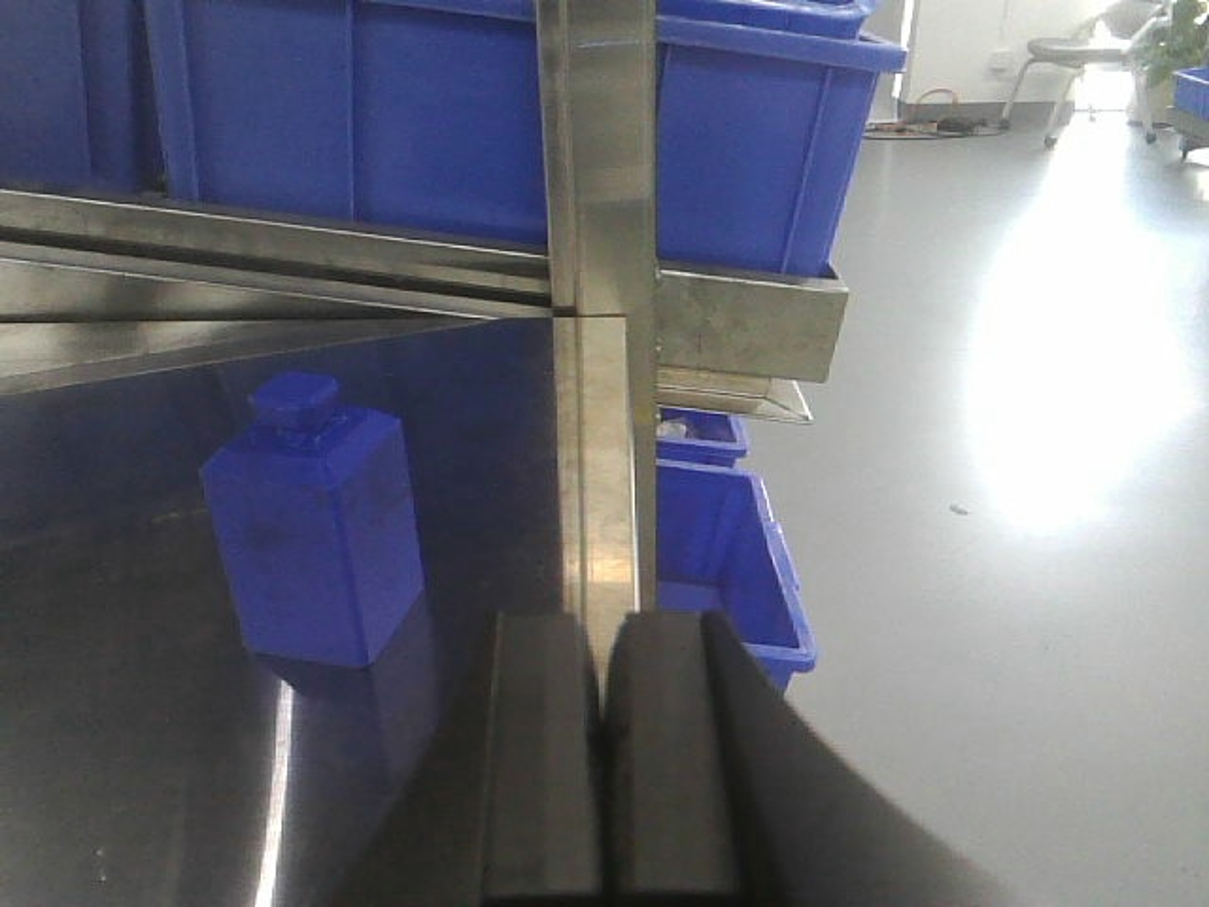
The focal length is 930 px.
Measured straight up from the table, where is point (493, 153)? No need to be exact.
0.08 metres.

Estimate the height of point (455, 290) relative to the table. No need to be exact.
0.00 metres.

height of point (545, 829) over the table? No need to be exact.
0.13 metres.

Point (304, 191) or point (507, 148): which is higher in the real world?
Point (507, 148).

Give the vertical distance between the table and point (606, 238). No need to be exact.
0.05 metres.

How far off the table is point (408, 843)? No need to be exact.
0.14 metres.

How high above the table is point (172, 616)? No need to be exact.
0.00 metres.

